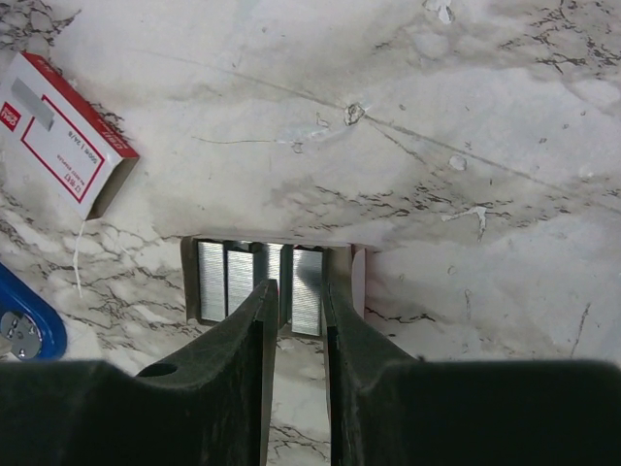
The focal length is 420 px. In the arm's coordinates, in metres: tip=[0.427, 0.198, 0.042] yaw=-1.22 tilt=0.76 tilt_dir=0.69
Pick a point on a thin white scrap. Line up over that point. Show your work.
Thin white scrap: at (478, 209)
Going straight down, the gripper lands at: (316, 277)
Offset right in the picture ≈ 0.059 m
Offset up in the picture ≈ 0.027 m
Picture right, in the arm's axes = (cos(yaw), sin(yaw)) = (cos(-1.22), sin(-1.22)) = (0.344, -0.939)
Picture up, in the arm's axes = (-sin(yaw), cos(yaw)) = (0.939, 0.344)
Move = offset right × picture right + offset up × picture up = 0.059 × (0.344, -0.939) + 0.027 × (0.939, 0.344) = (0.046, -0.046) m
Goal = tip + move = (0.427, 0.198) + (0.046, -0.046) = (0.473, 0.152) m
Length of the move = √(0.046² + (-0.046)²) = 0.065 m
Lined up before the move (within 0.02 m)? 0.065 ≥ 0.02, so no
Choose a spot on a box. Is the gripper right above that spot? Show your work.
Box: at (58, 133)
Going straight down, the gripper lands at: (316, 277)
Offset right in the picture ≈ -0.117 m
Offset up in the picture ≈ 0.059 m
Picture right, in the arm's axes = (cos(yaw), sin(yaw)) = (cos(-1.22), sin(-1.22)) = (0.344, -0.939)
Picture up, in the arm's axes = (-sin(yaw), cos(yaw)) = (0.939, 0.344)
Move = offset right × picture right + offset up × picture up = -0.117 × (0.344, -0.939) + 0.059 × (0.939, 0.344) = (0.015, 0.130) m
Goal = tip + move = (0.427, 0.198) + (0.015, 0.130) = (0.442, 0.328) m
Length of the move = √(0.015² + 0.130²) = 0.131 m
Lined up (within 0.02 m)? 0.131 ≥ 0.02, so no
